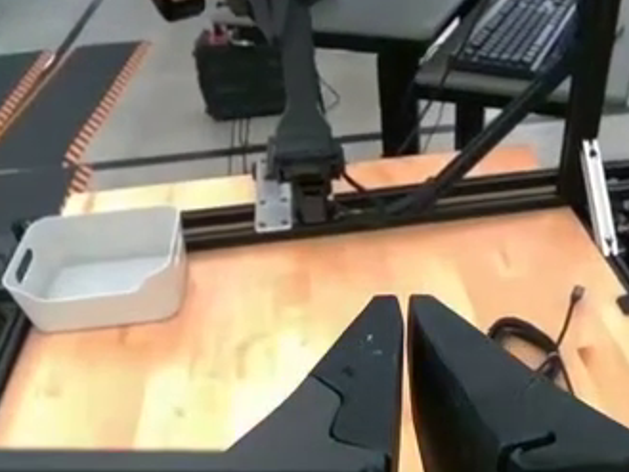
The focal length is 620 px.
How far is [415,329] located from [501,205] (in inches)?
31.40

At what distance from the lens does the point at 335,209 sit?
861 mm

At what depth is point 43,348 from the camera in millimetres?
742

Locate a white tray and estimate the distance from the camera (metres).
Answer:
(94, 270), 0.830 metres

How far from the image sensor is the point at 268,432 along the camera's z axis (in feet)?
0.200

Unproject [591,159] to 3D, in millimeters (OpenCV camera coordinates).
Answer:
(363, -100, 789)

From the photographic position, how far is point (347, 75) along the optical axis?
3125 millimetres

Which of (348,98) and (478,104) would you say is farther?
(348,98)

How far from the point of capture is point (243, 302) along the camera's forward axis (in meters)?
0.769

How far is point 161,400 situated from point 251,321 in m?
0.137

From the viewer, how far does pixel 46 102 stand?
10.752 ft

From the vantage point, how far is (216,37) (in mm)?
2733

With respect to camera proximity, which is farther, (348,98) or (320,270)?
(348,98)

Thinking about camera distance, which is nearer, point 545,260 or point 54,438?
point 54,438

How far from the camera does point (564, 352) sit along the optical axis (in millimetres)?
657

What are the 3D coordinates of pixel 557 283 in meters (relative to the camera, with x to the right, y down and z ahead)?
(0.296, 0.058, 0.740)

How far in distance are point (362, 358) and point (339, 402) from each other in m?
0.012

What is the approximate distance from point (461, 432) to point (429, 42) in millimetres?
1037
